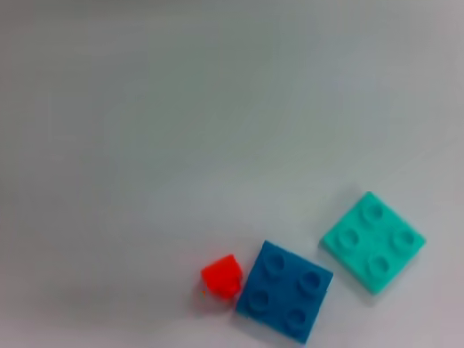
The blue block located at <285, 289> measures 3 centimeters across.
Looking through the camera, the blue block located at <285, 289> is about 23 centimeters away.
